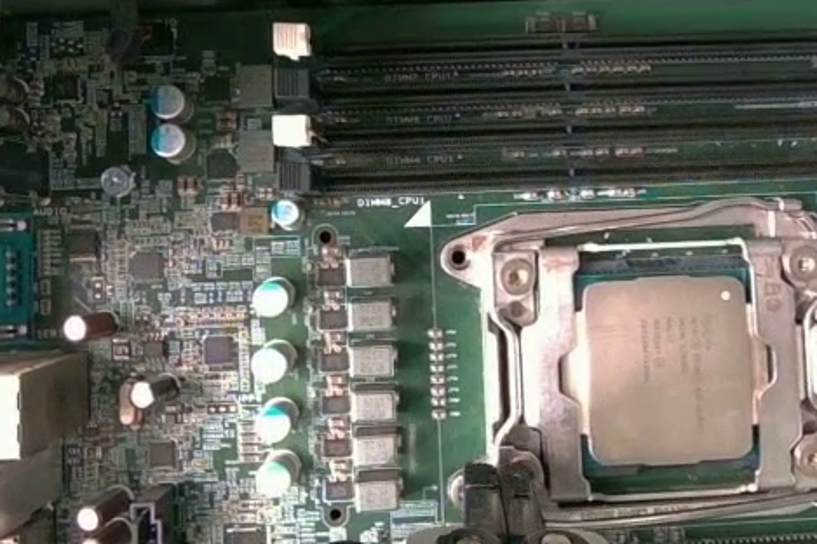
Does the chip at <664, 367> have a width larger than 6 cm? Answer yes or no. no
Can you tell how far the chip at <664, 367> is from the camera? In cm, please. 16.0 cm
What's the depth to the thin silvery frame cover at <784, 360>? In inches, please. 6.4 in
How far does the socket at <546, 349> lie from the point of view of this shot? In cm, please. 16.0 cm
